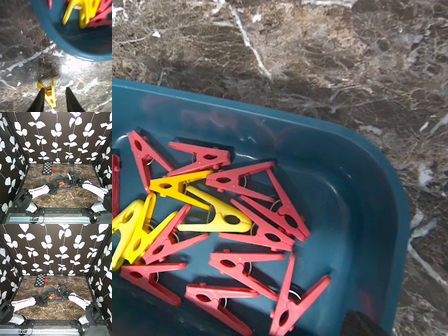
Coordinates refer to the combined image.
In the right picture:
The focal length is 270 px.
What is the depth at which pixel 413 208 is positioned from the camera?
9.08 inches

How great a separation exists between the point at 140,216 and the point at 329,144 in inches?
6.14

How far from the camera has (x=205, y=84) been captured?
0.247m

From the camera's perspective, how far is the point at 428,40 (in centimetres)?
25.3

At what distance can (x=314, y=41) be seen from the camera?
253 mm

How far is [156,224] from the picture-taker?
0.719ft

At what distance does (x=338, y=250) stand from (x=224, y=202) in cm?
9.0

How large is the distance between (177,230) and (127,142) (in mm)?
94

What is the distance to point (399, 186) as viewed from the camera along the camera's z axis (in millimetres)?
166

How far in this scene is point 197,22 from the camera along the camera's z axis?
0.846 feet

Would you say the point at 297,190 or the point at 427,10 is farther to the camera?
the point at 427,10

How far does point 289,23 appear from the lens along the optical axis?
25.7 cm

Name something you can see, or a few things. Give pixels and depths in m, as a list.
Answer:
- teal storage box (366, 179): 0.193 m

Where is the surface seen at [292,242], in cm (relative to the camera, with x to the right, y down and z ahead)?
(0.7, 5.1, 21.0)

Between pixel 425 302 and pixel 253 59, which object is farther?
pixel 253 59

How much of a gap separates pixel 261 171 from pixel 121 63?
7.11 inches

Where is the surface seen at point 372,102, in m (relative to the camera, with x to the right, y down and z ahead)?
(0.068, -0.048, 0.244)

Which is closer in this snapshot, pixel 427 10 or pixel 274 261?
pixel 274 261
